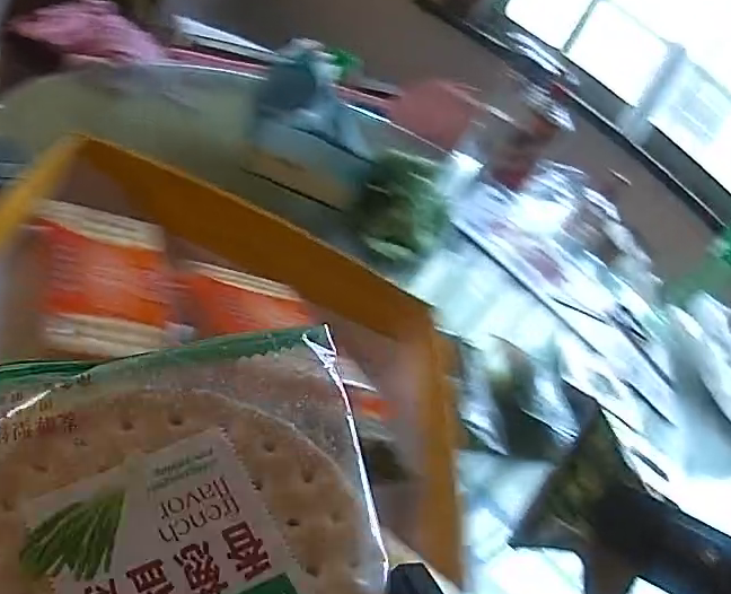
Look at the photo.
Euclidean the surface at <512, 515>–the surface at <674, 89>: 150.6 centimetres.
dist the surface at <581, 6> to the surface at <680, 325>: 120.4 centimetres.
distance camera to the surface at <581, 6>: 171.6 centimetres.
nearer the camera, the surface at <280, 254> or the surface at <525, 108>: The surface at <280, 254>.
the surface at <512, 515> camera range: 40.4 centimetres.
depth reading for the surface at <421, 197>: 55.2 centimetres.
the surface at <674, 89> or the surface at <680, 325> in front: The surface at <680, 325>.
